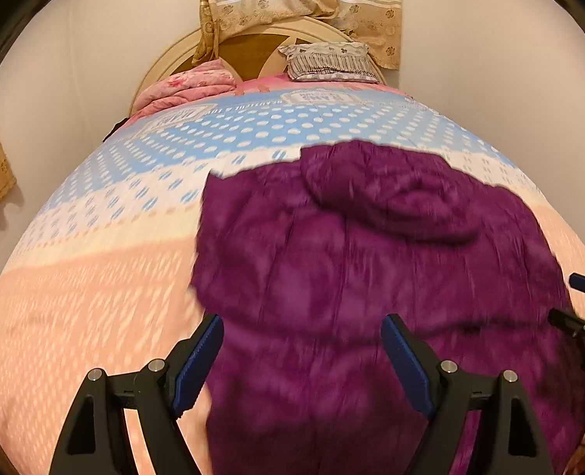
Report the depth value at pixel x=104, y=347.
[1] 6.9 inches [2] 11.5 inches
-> 1
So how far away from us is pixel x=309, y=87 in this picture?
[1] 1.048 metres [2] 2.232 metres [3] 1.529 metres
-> 1
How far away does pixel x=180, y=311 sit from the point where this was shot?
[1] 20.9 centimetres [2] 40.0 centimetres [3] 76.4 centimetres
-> 1
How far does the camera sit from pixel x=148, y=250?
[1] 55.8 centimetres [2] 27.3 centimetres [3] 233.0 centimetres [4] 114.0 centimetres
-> 2
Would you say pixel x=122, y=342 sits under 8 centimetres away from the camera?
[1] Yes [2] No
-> 2
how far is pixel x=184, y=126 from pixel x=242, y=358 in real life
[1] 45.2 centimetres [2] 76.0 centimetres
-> 2
